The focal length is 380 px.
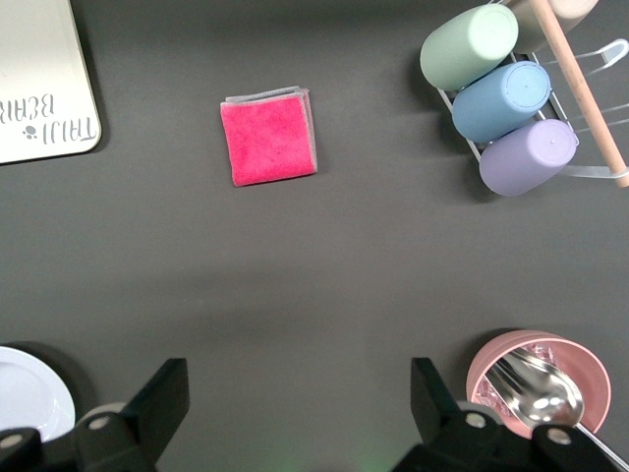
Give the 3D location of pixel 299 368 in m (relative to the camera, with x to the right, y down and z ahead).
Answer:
(-0.029, 0.209, 0.607)

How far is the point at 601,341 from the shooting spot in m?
0.586

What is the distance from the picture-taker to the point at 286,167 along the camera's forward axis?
0.525m

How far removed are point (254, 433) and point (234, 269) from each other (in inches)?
11.14

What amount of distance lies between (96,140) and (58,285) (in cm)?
23.8

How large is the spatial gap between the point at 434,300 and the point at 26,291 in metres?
0.638

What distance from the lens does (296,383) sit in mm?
612

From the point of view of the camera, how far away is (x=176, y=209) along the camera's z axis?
0.560m

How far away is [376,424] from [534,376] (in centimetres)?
25.2

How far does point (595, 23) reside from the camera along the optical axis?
1.654 ft

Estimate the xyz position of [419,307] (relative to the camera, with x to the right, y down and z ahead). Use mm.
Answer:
(156, 107, 583)

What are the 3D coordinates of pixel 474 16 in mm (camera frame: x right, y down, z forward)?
(150, -212, 360)

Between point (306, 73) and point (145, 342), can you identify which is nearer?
point (306, 73)

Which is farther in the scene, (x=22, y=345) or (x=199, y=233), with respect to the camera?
(x=22, y=345)

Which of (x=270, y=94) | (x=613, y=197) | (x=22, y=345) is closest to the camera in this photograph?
(x=270, y=94)

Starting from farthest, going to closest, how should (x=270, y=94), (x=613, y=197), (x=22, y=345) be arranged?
(x=22, y=345) → (x=613, y=197) → (x=270, y=94)

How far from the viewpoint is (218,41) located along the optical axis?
1.685 feet

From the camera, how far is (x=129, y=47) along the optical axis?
517 millimetres

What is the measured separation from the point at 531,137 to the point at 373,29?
0.843ft

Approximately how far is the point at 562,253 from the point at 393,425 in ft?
1.241

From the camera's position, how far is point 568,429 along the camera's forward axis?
0.322 feet

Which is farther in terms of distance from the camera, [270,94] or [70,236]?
[70,236]

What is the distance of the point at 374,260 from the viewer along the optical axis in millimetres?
570
